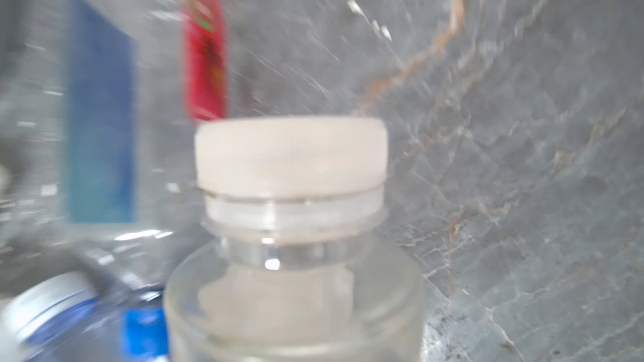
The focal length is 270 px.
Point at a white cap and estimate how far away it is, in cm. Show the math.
Pixel: (57, 294)
Opposite edges: (36, 285), (55, 316)
Apparent size = sqrt((55 - 36)^2 + (316 - 285)^2) = 36 px
Physical size ≈ 1.7 cm
Distance = focal length * physical size / apparent size = 270 * 1.7 / 36 = 12.8 cm
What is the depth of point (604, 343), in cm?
14.7
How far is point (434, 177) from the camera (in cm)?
15.8
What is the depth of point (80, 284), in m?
0.140
